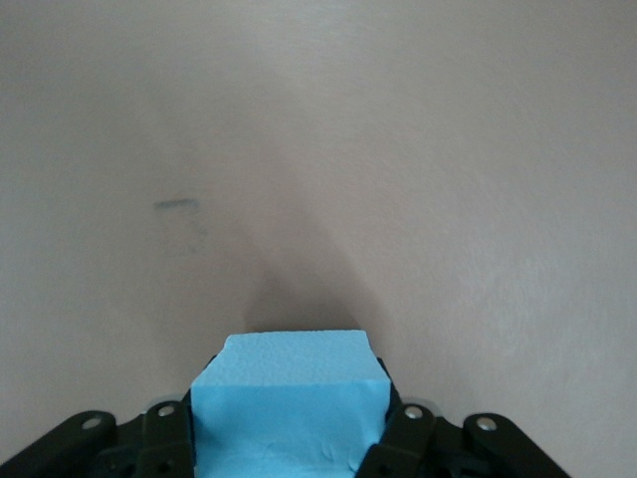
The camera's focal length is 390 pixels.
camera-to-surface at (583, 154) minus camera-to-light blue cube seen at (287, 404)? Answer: about 44 millimeters
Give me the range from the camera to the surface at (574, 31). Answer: about 152 millimeters
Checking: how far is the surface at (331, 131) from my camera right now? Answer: about 161 millimeters
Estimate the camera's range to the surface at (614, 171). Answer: about 158 millimeters
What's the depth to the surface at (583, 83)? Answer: about 154 millimeters
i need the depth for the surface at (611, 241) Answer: about 161 millimeters
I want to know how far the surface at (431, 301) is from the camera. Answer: about 168 millimeters
